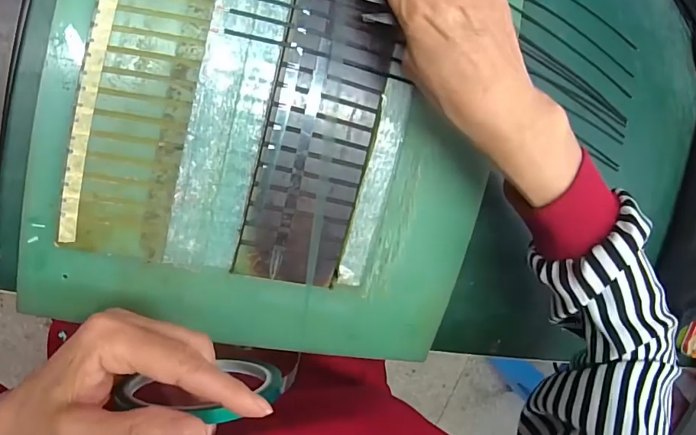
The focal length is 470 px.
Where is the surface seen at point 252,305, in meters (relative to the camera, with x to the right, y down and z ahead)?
(-0.060, 0.056, 0.291)

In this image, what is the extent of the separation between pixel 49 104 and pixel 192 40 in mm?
86

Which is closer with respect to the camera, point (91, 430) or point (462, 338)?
point (91, 430)

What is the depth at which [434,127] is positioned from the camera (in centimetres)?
30.9

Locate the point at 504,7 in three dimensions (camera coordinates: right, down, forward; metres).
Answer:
(0.098, -0.121, 0.247)

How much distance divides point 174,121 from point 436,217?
0.186m

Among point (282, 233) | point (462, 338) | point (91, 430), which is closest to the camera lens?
point (91, 430)

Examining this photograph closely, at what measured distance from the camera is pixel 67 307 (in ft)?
0.801

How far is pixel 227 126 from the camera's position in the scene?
258 millimetres

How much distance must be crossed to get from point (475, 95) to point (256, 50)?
123 mm

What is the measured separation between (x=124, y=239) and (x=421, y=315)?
0.217 meters

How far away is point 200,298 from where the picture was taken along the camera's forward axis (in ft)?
0.904

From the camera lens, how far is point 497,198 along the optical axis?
0.343m

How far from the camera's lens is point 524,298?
15.03 inches

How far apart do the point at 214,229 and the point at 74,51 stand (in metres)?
0.132

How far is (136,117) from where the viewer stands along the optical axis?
9.09 inches

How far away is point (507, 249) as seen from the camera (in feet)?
1.181

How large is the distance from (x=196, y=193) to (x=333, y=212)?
87 millimetres

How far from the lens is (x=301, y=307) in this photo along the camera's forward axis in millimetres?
305

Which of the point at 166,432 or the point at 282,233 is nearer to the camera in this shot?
the point at 166,432

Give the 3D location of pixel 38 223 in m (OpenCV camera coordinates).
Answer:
(-0.171, 0.000, 0.221)

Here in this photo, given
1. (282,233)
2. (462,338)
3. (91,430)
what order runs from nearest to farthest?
(91,430) → (282,233) → (462,338)
